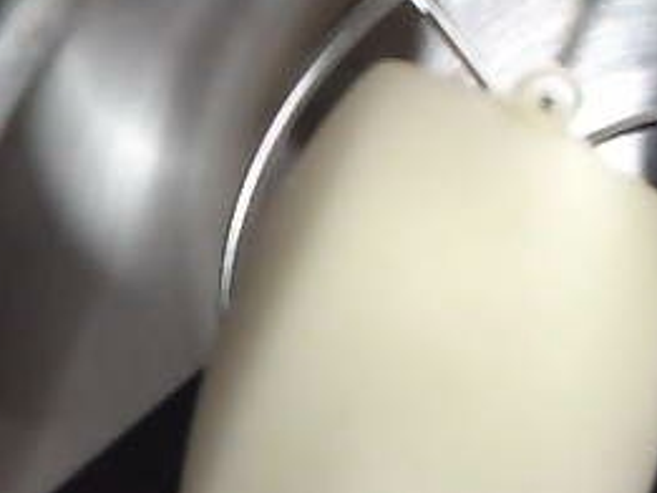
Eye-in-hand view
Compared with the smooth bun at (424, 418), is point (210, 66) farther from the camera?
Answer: Yep.
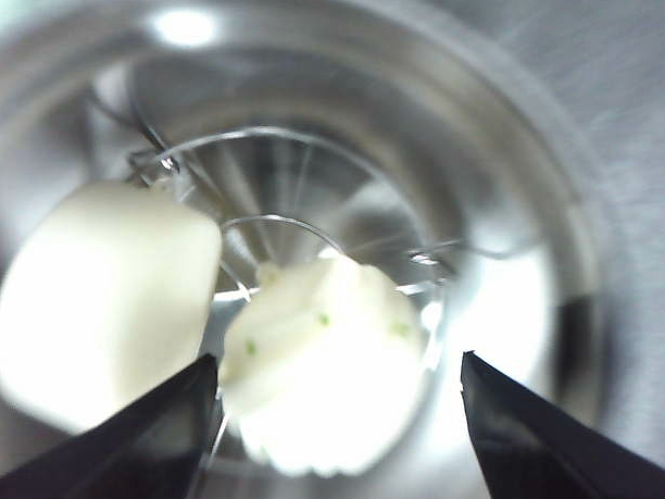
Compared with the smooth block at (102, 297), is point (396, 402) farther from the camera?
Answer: Yep.
